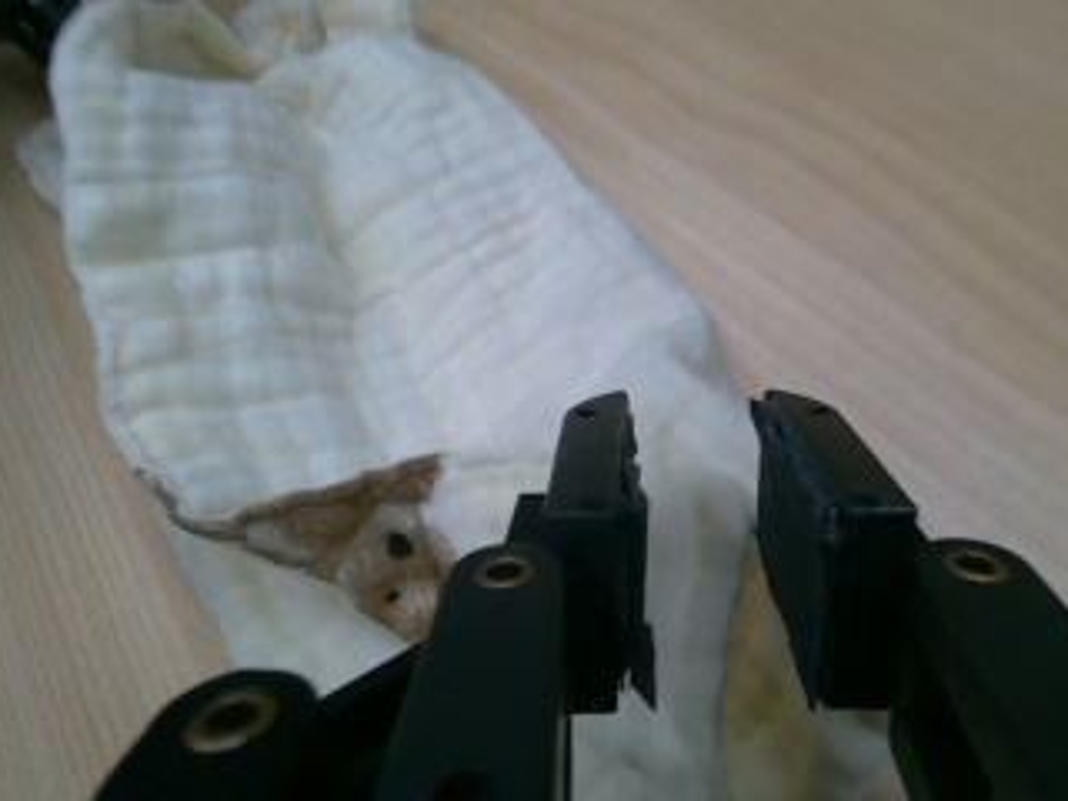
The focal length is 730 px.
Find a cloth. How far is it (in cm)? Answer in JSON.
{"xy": [372, 292], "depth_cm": 16.9}
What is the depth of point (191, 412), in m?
0.133
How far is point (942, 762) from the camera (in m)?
0.064
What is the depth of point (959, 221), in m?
0.175
